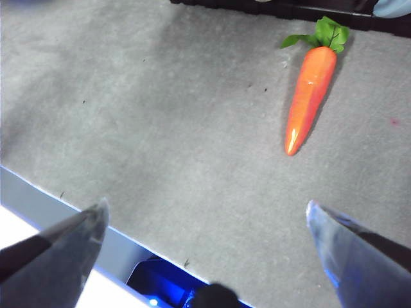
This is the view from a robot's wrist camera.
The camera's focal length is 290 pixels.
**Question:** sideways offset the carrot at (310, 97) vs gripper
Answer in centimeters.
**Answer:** 11.9 right

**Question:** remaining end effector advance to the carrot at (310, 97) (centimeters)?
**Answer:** 23.1

